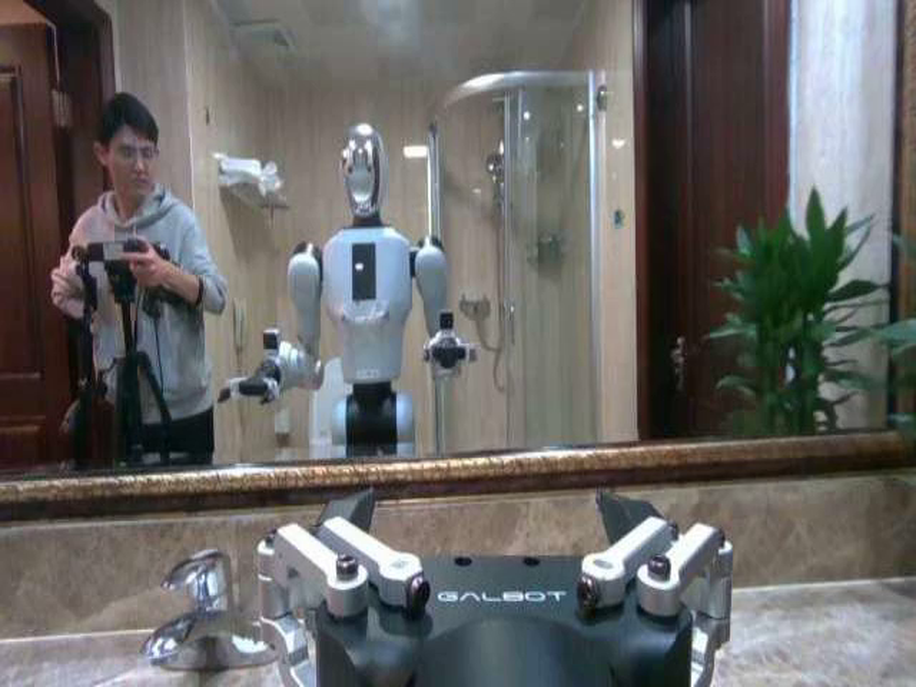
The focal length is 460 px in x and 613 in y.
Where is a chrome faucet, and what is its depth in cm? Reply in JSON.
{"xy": [211, 637], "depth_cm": 55.8}
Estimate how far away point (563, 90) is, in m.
2.312
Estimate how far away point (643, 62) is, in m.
1.710
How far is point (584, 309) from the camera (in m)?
2.562
